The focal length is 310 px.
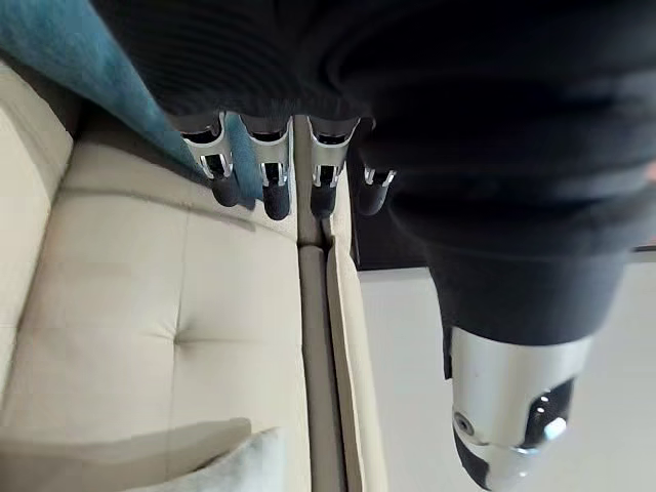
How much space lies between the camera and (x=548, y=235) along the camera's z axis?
0.200 ft

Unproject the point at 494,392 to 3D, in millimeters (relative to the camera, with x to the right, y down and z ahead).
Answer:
(53, 46, 103)

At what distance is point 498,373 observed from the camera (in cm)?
9.7

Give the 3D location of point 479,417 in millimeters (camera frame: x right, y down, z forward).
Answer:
(56, 64, 121)

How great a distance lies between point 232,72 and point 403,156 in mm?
43

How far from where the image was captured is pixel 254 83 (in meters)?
0.07

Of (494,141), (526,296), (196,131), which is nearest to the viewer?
(494,141)

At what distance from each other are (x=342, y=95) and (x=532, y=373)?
9.4cm

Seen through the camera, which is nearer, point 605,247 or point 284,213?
point 605,247

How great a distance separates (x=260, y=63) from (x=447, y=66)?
3.9cm

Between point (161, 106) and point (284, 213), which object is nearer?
point (161, 106)

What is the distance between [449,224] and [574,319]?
0.146 feet

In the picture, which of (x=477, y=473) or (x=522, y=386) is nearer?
(x=522, y=386)

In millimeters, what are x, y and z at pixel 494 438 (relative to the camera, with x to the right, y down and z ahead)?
(63, 73, 123)

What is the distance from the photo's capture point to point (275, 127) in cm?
12.5

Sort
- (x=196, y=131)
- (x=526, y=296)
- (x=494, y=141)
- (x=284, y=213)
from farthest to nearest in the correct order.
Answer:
(x=284, y=213) → (x=196, y=131) → (x=526, y=296) → (x=494, y=141)

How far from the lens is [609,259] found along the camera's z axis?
0.07 m

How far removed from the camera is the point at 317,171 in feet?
0.54

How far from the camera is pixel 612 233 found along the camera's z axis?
62 millimetres

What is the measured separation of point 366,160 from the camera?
6.9 centimetres

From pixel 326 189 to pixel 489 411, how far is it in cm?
12.8

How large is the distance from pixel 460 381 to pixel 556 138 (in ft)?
0.28

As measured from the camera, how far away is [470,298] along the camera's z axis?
3.07 inches
